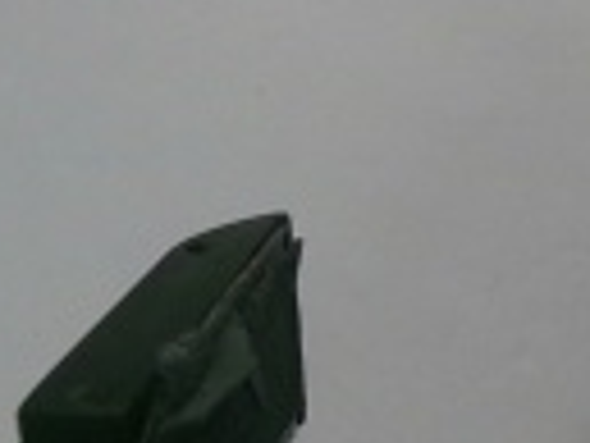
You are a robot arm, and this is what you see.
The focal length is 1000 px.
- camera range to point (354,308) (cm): 17.3
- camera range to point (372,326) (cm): 17.1
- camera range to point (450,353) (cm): 16.4
